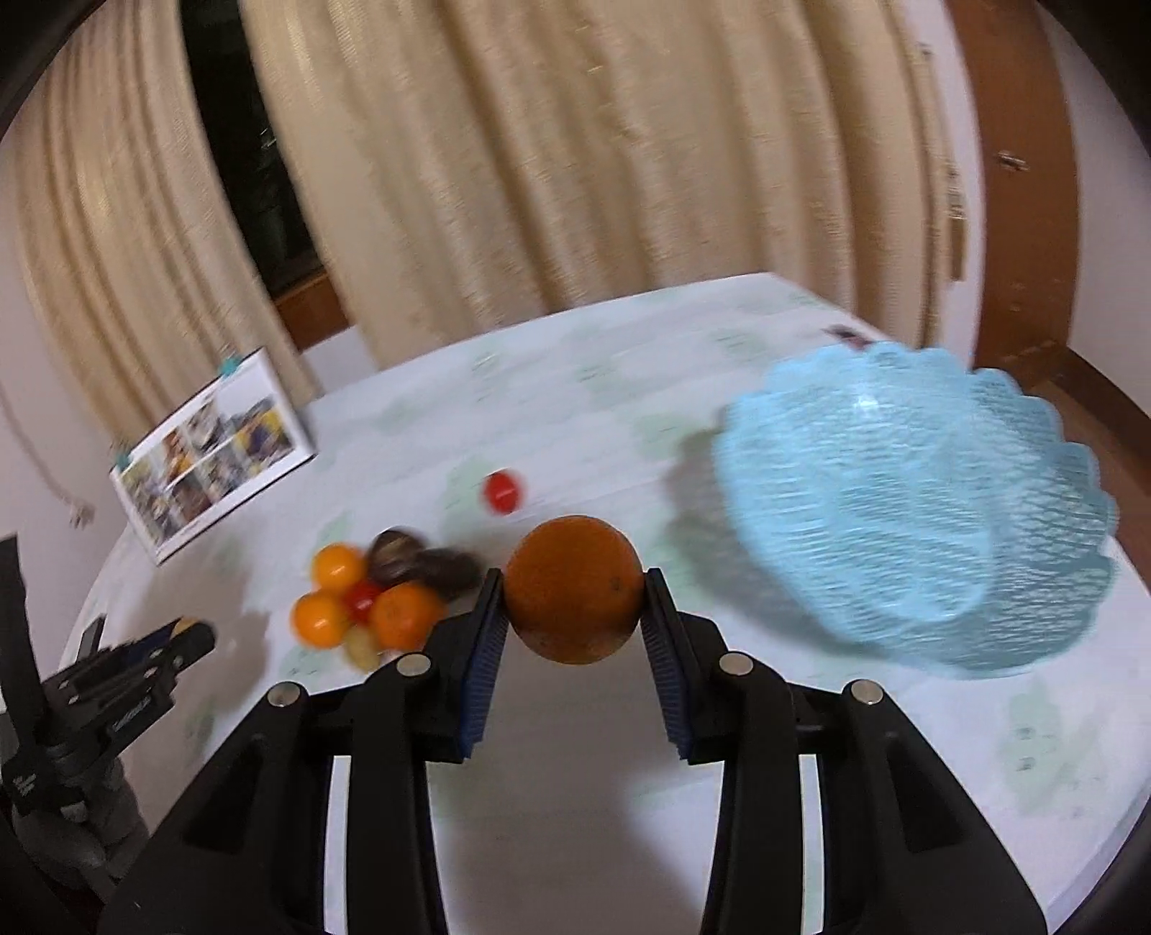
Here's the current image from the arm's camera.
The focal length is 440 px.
Sorting objects by depth in ascending order, with depth measured from the camera, which comes last, the photo card @ column 215, row 460 or the large orange @ column 573, row 587?
[A] the large orange
[B] the photo card
-> [B] the photo card
Does the photo card @ column 215, row 460 lie within pixel columns 0 to width / 2?
[A] yes
[B] no
-> [A] yes
Using a heat-style depth colormap where near is light and far is dark, would the large orange @ column 573, row 587 or the photo card @ column 215, row 460 be the darker patch? Select the photo card @ column 215, row 460 or the large orange @ column 573, row 587.
[A] the large orange
[B] the photo card
-> [B] the photo card
Seen from the camera, which direction should I sweep my arm to get from the photo card @ column 215, row 460 over to the large orange @ column 573, row 587: right or left?
[A] left
[B] right
-> [B] right
